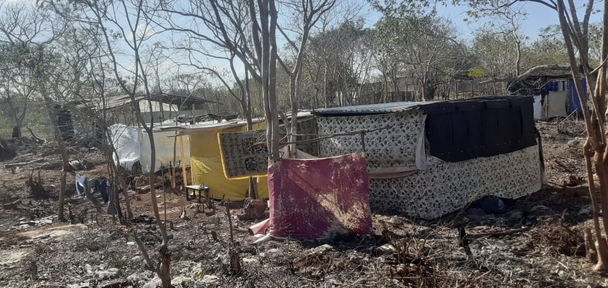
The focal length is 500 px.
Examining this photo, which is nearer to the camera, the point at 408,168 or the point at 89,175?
the point at 408,168

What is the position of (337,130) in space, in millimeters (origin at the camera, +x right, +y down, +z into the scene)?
(584, -231, 8894)

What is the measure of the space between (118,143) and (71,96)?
601 centimetres

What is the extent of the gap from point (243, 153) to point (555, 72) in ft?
47.3

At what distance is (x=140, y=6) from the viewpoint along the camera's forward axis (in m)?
7.51

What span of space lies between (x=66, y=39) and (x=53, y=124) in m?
4.55

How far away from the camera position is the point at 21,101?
18958 mm

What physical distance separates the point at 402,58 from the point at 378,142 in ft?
52.2

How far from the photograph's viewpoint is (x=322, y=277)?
5192 mm

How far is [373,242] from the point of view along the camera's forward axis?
6.46 m

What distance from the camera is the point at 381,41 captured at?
20.7m

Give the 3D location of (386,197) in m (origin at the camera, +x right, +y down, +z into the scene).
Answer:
(1.38, 0.90, 8.44)

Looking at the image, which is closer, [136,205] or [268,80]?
[268,80]

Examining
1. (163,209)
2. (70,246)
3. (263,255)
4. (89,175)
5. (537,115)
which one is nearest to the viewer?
(263,255)

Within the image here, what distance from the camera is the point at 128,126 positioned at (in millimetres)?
16294

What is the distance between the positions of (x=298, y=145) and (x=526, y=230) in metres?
4.25

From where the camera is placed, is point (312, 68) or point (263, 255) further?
point (312, 68)

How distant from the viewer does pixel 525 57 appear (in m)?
25.3

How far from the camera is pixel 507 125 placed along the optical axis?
9040 mm

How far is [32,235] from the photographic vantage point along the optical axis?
8865 mm

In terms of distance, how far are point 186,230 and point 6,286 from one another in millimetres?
3018

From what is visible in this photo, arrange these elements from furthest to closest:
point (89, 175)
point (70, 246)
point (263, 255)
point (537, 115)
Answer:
point (537, 115) → point (89, 175) → point (70, 246) → point (263, 255)

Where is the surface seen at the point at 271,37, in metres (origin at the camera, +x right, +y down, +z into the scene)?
(-0.46, -1.52, 7.17)
